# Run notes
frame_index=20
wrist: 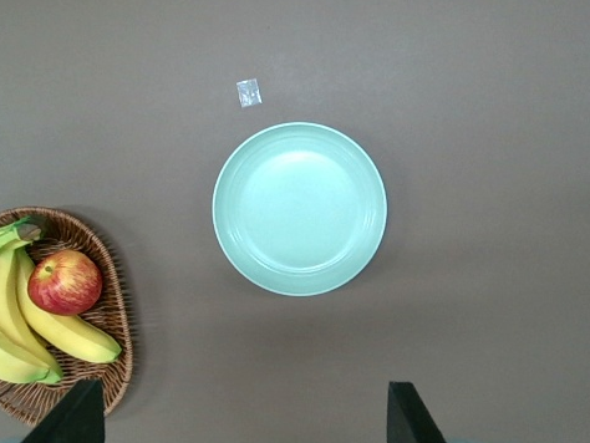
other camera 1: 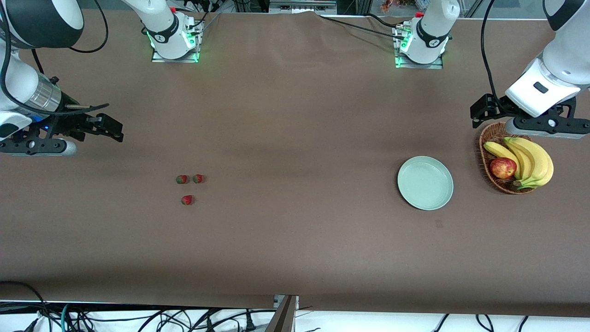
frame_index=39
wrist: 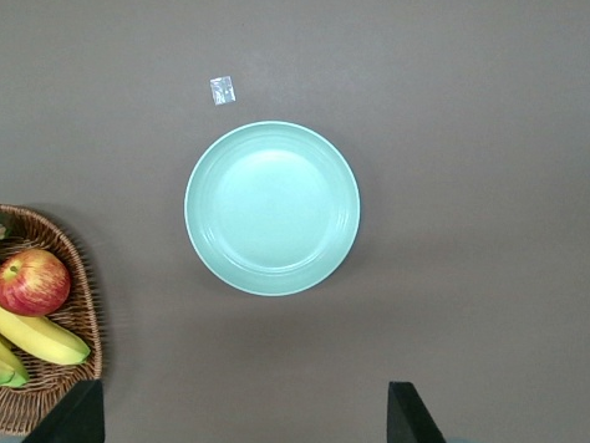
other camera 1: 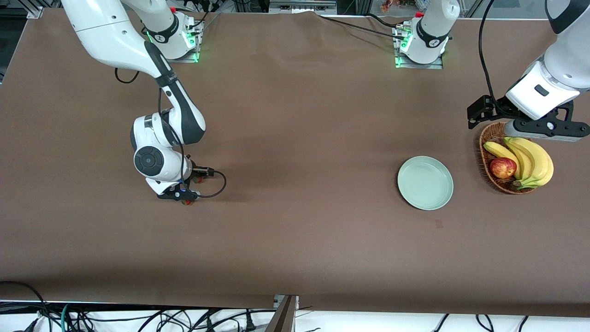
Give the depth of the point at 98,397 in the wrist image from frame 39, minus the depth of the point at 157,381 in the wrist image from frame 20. -460 mm.
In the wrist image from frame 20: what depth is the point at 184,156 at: 570 mm.
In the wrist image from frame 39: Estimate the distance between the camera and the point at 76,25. 538 mm.
